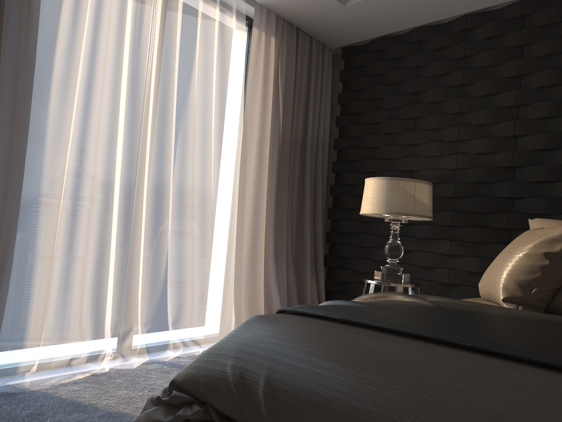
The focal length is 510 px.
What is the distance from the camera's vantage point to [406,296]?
1922mm

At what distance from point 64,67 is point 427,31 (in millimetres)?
2478

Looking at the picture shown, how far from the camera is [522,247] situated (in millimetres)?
1974

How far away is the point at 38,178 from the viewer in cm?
264

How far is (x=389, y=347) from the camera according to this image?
1.29 m

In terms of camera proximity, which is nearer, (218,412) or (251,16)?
(218,412)

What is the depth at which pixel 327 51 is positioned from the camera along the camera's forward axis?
14.4ft

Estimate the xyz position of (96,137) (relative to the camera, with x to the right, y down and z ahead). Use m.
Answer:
(-0.98, -0.39, 2.83)

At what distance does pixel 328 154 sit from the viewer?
14.7 feet

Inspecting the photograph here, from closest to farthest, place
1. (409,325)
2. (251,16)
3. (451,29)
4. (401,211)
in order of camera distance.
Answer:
(409,325), (401,211), (451,29), (251,16)

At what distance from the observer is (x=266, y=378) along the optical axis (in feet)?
4.55

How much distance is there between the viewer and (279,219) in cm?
392

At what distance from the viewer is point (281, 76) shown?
3902 millimetres

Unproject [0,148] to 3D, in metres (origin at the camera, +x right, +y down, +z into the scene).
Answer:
(-1.25, -0.28, 2.42)

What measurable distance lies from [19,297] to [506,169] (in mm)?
2854

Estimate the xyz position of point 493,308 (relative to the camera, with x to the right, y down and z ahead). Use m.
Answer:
(0.76, 0.35, 1.75)

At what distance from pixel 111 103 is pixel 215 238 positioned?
3.74ft

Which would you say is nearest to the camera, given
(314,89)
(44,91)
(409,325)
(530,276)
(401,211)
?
(409,325)

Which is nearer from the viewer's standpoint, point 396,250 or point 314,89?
point 396,250

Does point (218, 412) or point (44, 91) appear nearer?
point (218, 412)

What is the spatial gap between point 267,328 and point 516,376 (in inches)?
30.7

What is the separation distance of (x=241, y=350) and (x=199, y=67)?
2348 millimetres

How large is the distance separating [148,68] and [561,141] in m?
2.48
